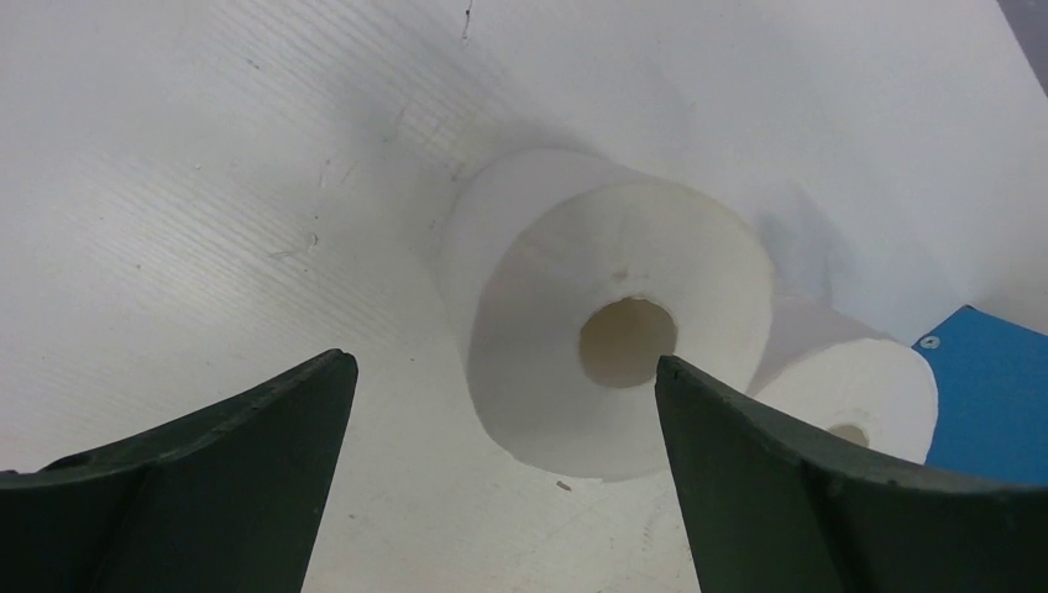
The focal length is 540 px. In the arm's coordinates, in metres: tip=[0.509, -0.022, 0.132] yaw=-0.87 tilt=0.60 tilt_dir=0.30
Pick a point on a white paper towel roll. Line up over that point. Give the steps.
White paper towel roll: pixel (606, 272)
Spot straight below the gripper: (490, 340)
Gap right in the picture ≈ 0.036 m
Gap up in the picture ≈ 0.019 m
Picture right, in the arm's axes = (cos(yaw), sin(yaw)) = (cos(-0.87), sin(-0.87)) = (0.645, -0.764)
Picture up, in the arm's axes = (-sin(yaw), cos(yaw)) = (0.764, 0.645)
Move = gap right × picture right + gap up × picture up = 0.036 × (0.645, -0.764) + 0.019 × (0.764, 0.645) = (0.038, -0.015) m
Goal = tip + move = (0.509, -0.022) + (0.038, -0.015) = (0.547, -0.037) m
Length of the move = √(0.038² + (-0.015)²) = 0.041 m
Lined up already (within 0.02 m)? 0.041 ≥ 0.02, so no
